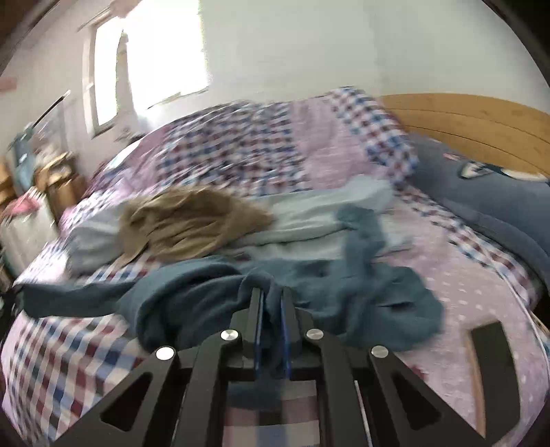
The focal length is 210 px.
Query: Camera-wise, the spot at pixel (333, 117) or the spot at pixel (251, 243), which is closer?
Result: the spot at pixel (251, 243)
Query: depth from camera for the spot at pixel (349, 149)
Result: roughly 23.3 in
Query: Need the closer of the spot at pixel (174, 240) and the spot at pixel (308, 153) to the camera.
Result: the spot at pixel (174, 240)
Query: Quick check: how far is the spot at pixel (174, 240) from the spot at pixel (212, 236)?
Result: roughly 3.2 in
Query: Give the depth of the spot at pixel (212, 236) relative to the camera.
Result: roughly 15.0 in
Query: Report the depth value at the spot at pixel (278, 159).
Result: roughly 28.2 in
